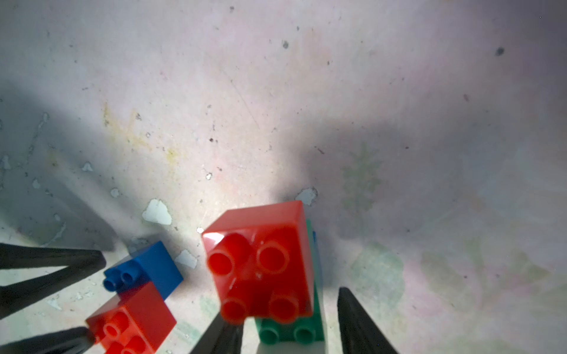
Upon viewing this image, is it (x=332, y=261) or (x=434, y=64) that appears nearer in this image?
(x=434, y=64)

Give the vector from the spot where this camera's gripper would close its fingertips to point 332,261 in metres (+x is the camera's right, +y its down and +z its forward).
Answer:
(0.029, -0.004, 0.028)

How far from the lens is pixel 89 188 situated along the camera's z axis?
0.14 meters

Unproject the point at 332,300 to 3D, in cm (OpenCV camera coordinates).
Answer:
(3.1, 7.3, 13.0)

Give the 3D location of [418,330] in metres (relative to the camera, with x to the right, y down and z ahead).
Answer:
(0.084, 0.088, 0.126)

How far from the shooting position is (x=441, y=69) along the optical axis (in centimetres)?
9.4

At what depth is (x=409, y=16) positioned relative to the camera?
3.58 inches

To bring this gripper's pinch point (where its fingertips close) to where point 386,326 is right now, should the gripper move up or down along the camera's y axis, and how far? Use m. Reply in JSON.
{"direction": "down", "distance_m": 0.037}

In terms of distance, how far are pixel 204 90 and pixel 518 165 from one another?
6.52 inches

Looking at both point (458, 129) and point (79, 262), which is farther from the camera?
point (79, 262)

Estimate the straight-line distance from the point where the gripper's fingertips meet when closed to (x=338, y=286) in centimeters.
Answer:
4.8

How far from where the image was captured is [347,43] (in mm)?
97

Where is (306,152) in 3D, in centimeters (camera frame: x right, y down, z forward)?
(1.2, -1.5, 11.1)

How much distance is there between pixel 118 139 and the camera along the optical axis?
12.6 centimetres

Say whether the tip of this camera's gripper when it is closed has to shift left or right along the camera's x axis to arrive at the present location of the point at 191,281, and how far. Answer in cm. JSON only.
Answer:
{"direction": "left", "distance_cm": 6.8}

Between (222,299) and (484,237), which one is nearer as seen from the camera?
(222,299)

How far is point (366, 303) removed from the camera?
12.7 cm

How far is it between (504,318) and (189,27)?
235 millimetres

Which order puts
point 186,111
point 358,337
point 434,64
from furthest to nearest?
point 186,111, point 434,64, point 358,337

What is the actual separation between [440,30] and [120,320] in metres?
0.21

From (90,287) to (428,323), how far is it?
0.25 metres

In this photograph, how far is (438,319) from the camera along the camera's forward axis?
122mm

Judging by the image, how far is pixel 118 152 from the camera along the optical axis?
12.8 cm

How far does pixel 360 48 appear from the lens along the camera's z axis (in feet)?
0.32

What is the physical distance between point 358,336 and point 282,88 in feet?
0.34

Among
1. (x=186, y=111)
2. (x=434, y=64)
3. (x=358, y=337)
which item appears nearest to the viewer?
(x=358, y=337)
